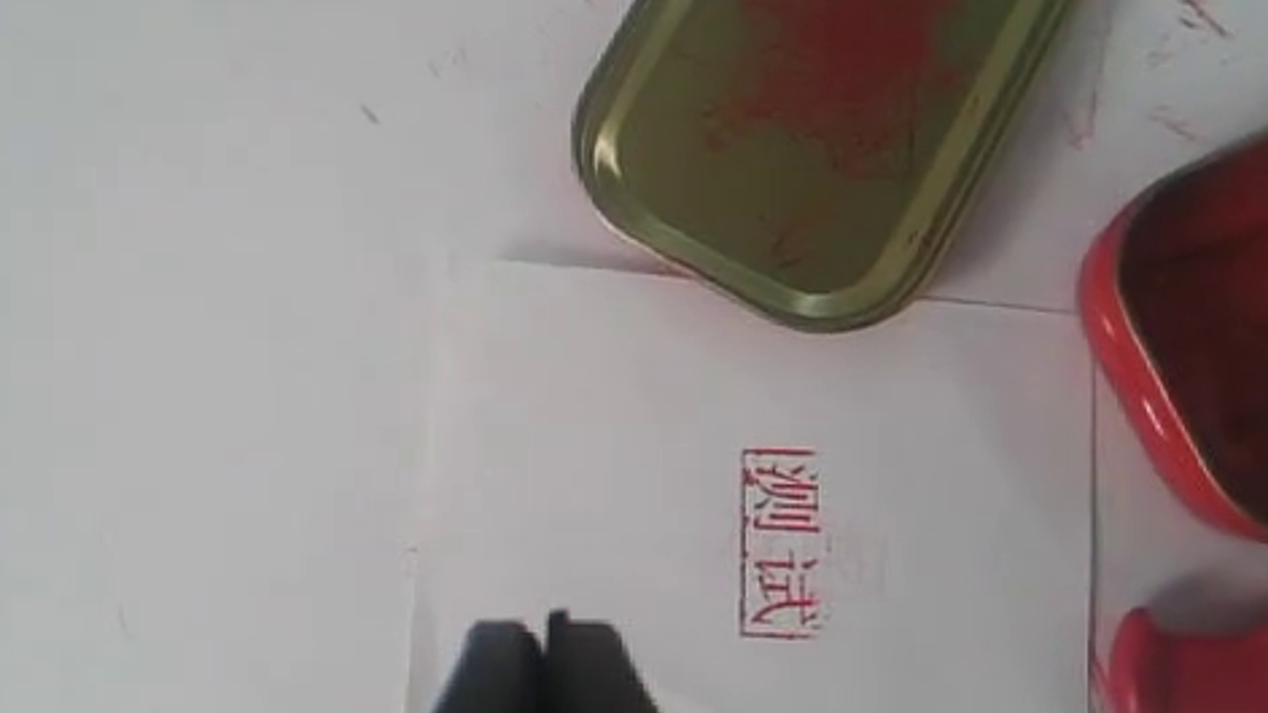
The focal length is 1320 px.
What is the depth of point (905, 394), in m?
0.290
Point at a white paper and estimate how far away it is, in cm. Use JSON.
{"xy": [601, 404], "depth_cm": 29.0}
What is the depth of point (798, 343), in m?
0.292
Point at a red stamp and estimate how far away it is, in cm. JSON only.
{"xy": [782, 606], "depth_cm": 28.2}
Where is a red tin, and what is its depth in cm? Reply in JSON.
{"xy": [1237, 289], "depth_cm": 28.4}
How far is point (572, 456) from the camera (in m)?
0.288
